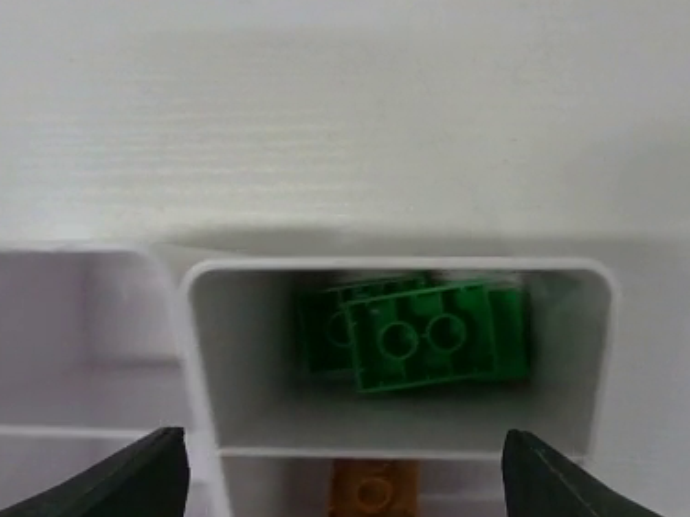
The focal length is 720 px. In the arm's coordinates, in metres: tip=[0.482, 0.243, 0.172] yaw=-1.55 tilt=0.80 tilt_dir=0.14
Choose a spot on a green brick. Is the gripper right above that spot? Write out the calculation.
Green brick: at (417, 338)
Going straight down, the gripper lands at: (387, 394)
Error right in the image ~ 0.009 m
Error up in the image ~ 0.018 m
Image right, in the arm's axes = (cos(yaw), sin(yaw)) = (cos(-1.55), sin(-1.55)) = (0.021, -1.000)
Image up, in the arm's axes = (-sin(yaw), cos(yaw)) = (1.000, 0.021)
Move = error right * image right + error up * image up = 0.009 * (0.021, -1.000) + 0.018 * (1.000, 0.021) = (0.018, -0.009) m
Goal = tip + move = (0.482, 0.243) + (0.018, -0.009) = (0.500, 0.234) m
Length of the move = sqrt(0.018**2 + (-0.009)**2) = 0.02012 m
Lined up (within 0.02 m)? 0.02012 >= 0.02, so no
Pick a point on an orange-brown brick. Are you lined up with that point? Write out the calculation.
Orange-brown brick: at (373, 490)
Going straight down, the gripper lands at: (387, 394)
Error right in the image ~ -0.007 m
Error up in the image ~ -0.037 m
Image right, in the arm's axes = (cos(yaw), sin(yaw)) = (cos(-1.55), sin(-1.55)) = (0.021, -1.000)
Image up, in the arm's axes = (-sin(yaw), cos(yaw)) = (1.000, 0.021)
Move = error right * image right + error up * image up = -0.007 * (0.021, -1.000) + (-0.037) * (1.000, 0.021) = (-0.037, 0.006) m
Goal = tip + move = (0.482, 0.243) + (-0.037, 0.006) = (0.445, 0.249) m
Length of the move = sqrt((-0.037)**2 + 0.006**2) = 0.037 m
Lined up (within 0.02 m)? 0.037 >= 0.02, so no
